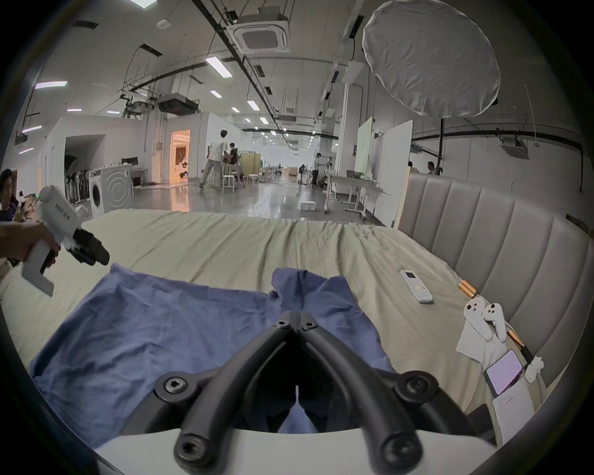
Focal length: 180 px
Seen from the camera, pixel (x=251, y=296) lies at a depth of 329 mm.
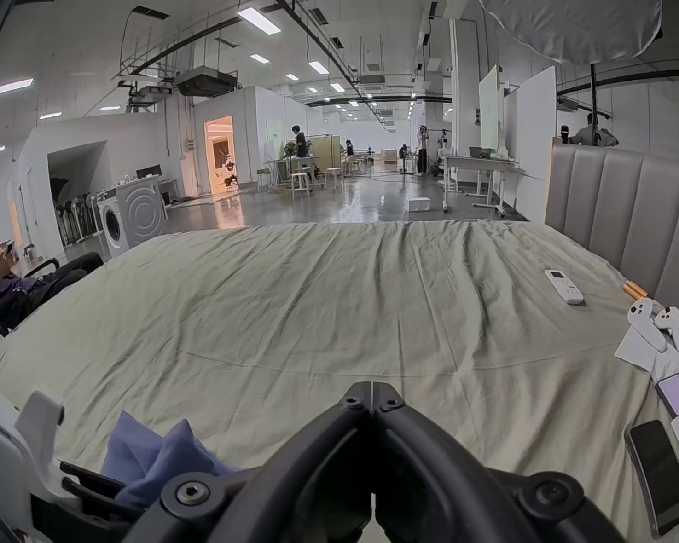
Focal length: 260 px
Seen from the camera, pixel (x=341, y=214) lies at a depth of 3457 mm.
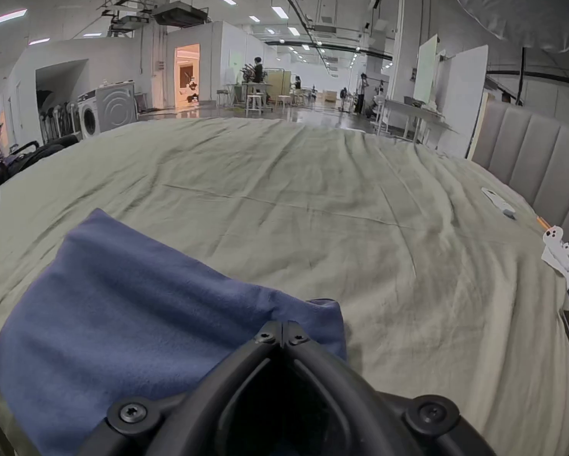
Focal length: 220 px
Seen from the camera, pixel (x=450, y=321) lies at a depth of 145 mm.
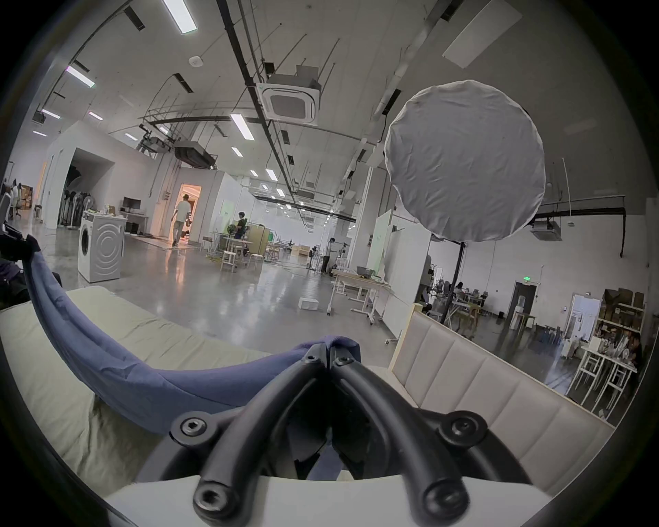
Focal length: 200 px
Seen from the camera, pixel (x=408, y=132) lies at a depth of 752 mm.
